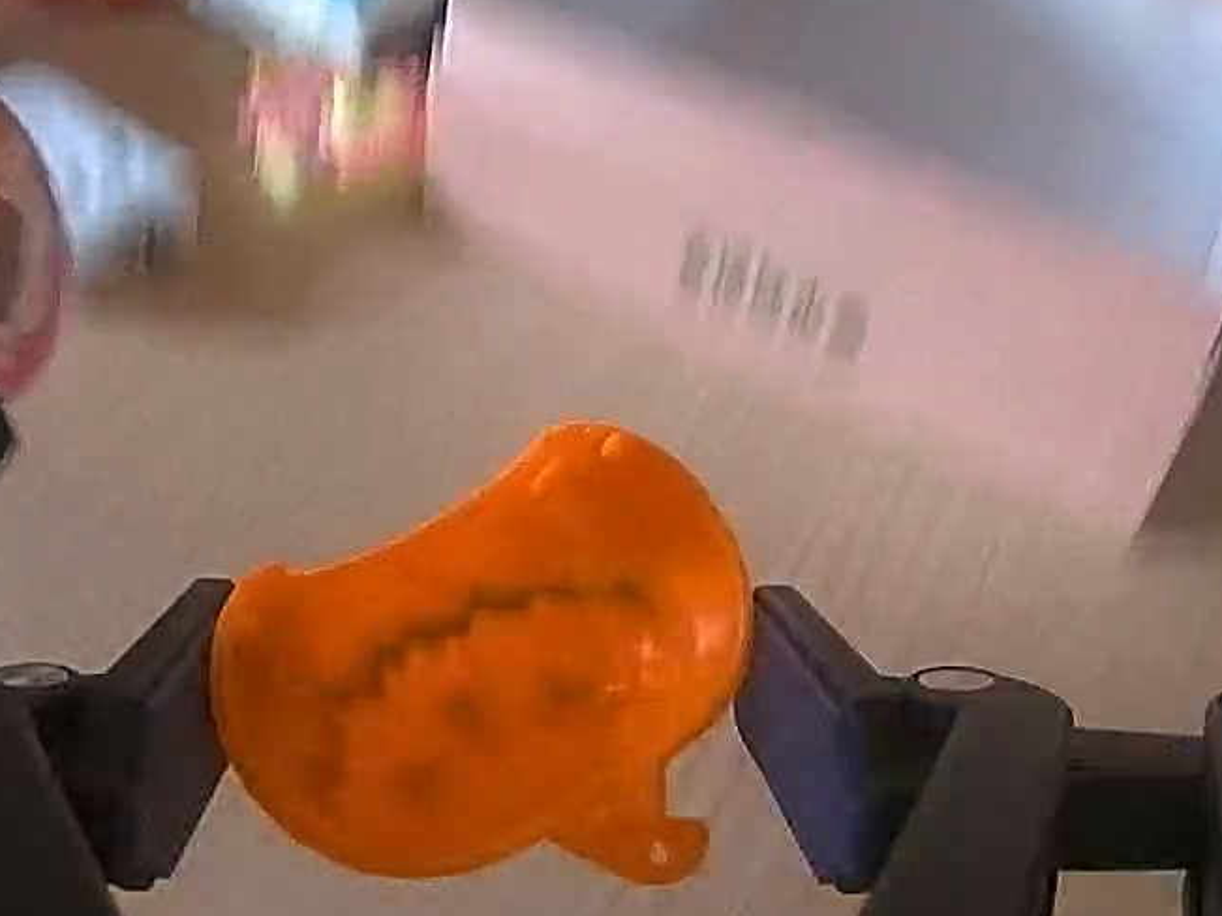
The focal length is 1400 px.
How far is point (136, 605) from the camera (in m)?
0.28
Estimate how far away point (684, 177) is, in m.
0.32
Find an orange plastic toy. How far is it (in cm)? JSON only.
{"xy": [487, 678], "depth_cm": 11.8}
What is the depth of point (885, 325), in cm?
30.6
